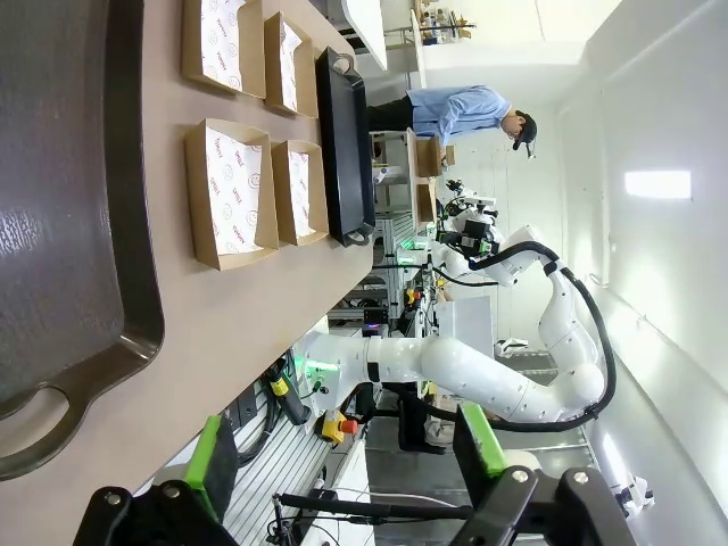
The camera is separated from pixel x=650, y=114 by 251.6 centimeters.
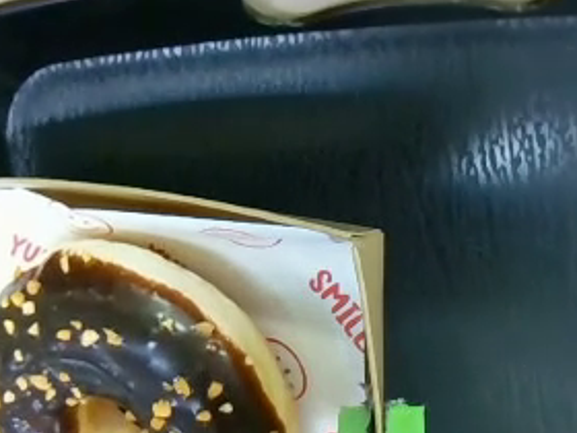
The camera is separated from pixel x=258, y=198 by 21.9 centimeters.
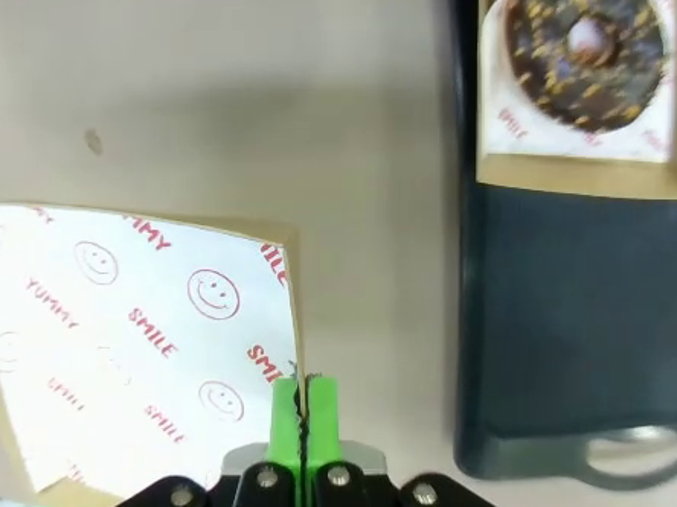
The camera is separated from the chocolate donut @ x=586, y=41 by 24.4 centimeters.
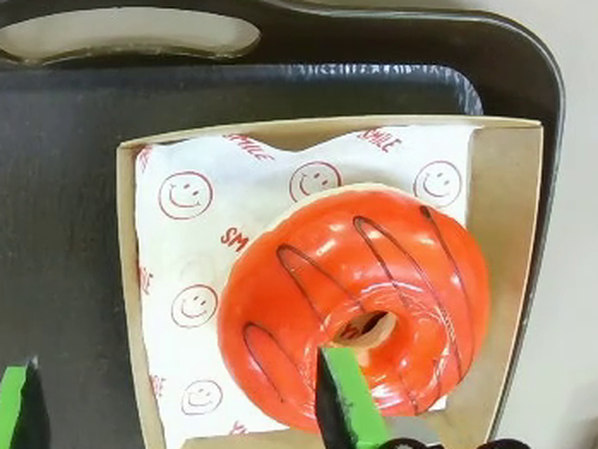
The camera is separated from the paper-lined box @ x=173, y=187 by 19.7 centimeters.
